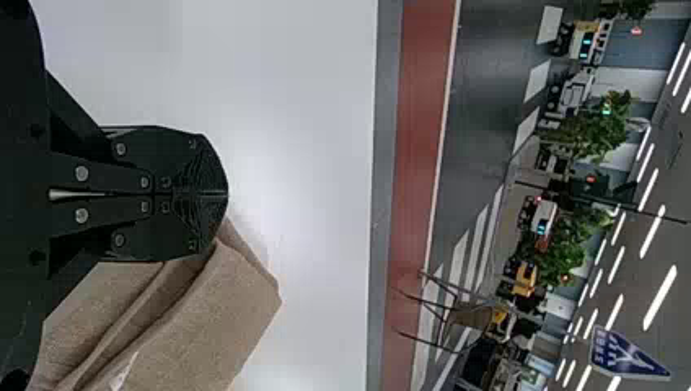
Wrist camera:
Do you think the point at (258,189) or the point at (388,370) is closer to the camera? The point at (258,189).
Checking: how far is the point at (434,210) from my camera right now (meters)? 3.50 m.
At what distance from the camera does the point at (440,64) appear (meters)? 2.77 m.
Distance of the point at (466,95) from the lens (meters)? 3.43 m.
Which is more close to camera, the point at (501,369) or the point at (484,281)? The point at (484,281).
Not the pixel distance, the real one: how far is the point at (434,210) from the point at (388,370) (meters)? 1.72 m.
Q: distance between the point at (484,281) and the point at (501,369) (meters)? 2.80 m.
